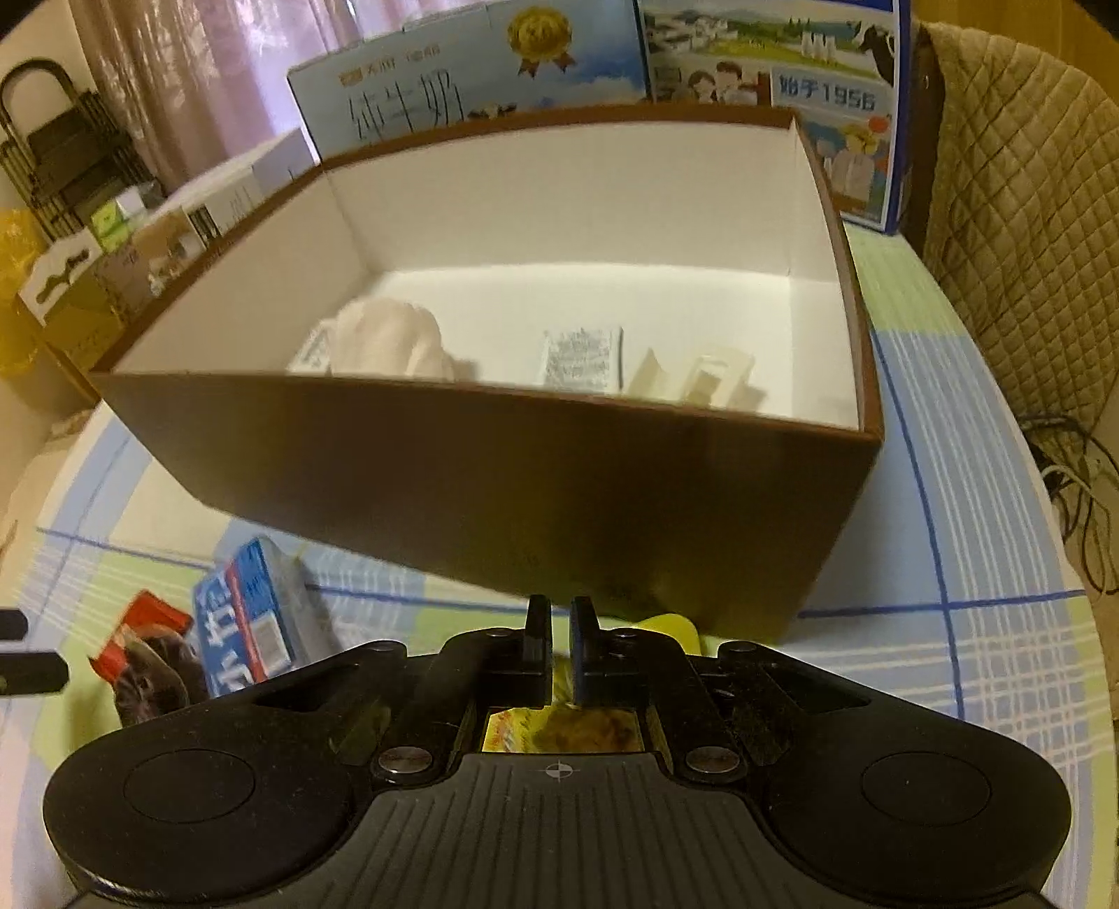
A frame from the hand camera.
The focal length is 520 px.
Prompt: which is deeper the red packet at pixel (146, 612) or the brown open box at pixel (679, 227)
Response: brown open box

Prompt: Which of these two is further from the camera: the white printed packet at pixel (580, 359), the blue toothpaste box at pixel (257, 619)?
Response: white printed packet

